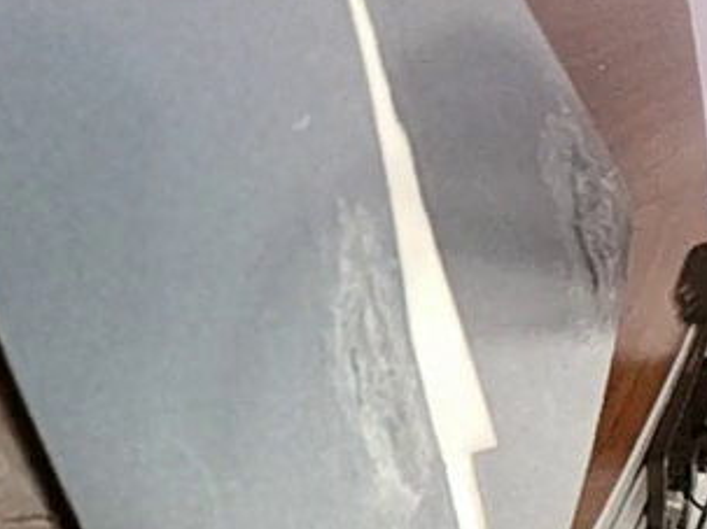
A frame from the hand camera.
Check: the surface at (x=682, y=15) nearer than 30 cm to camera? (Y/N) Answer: N
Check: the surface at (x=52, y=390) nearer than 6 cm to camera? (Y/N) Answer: N
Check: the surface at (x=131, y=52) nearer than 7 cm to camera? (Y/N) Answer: N
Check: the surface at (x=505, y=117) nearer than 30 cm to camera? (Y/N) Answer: Y
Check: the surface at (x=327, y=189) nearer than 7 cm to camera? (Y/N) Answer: N
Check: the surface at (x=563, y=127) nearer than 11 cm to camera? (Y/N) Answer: N
